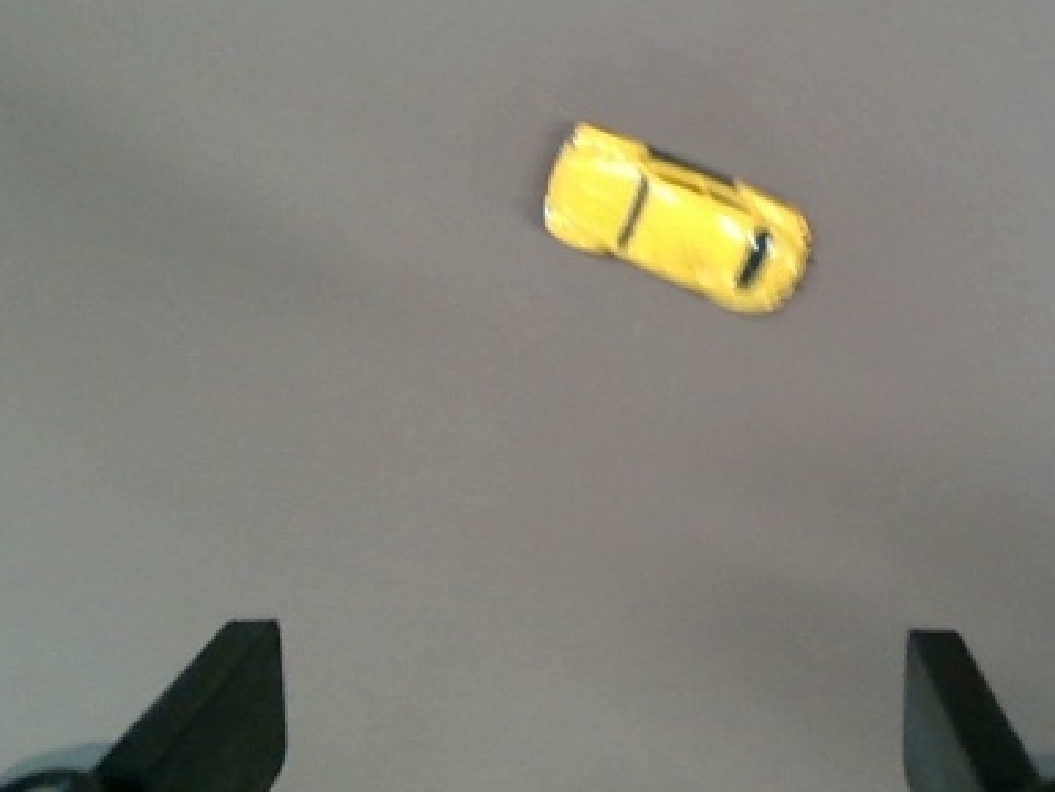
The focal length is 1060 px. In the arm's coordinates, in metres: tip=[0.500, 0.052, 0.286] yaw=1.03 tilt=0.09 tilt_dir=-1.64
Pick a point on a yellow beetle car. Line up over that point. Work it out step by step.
Yellow beetle car: pixel (694, 226)
Going straight down, the gripper lands at: (693, 302)
Error right in the image: about 0.002 m
Error up in the image: about 0.035 m
Image right, in the arm's axes = (cos(yaw), sin(yaw)) = (cos(1.03), sin(1.03)) = (0.515, 0.857)
Image up, in the arm's axes = (-sin(yaw), cos(yaw)) = (-0.857, 0.515)
Move = error right * image right + error up * image up = 0.002 * (0.515, 0.857) + 0.035 * (-0.857, 0.515) = (-0.029, 0.020) m
Goal = tip + move = (0.500, 0.052) + (-0.029, 0.020) = (0.471, 0.072) m
Distance to move = sqrt((-0.029)^2 + 0.020^2) = 0.035 m
Already lined up (within 0.02 m)? 0.035 >= 0.02, so no
